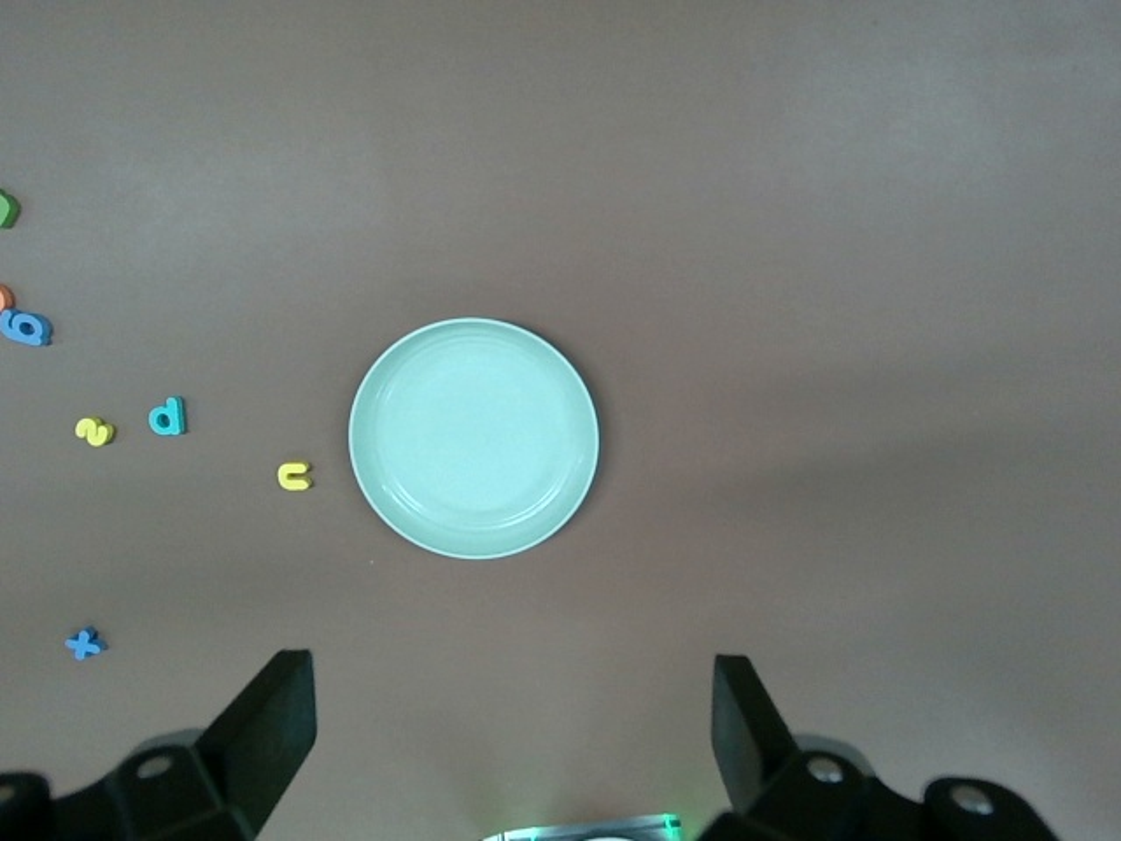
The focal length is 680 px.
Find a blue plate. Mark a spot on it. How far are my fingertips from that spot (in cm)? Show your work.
Where the fingertips would meet: at (520, 670), depth ≈ 16.4 cm
Blue plate: at (473, 416), depth ≈ 55.6 cm
Ahead = object depth - fingertip depth = 55.6 - 16.4 = 39.2 cm
Right of the fingertips ≈ -6.4 cm
Down from the fingertips ≈ -6.6 cm
Total distance = sqrt(ahead^2 + right^2 + down^2) = sqrt(39.2^2 + (-6.4)^2 + (-6.6)^2) = 40.3 cm
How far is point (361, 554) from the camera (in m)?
0.59
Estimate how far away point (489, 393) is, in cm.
55.2
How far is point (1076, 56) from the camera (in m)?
0.50
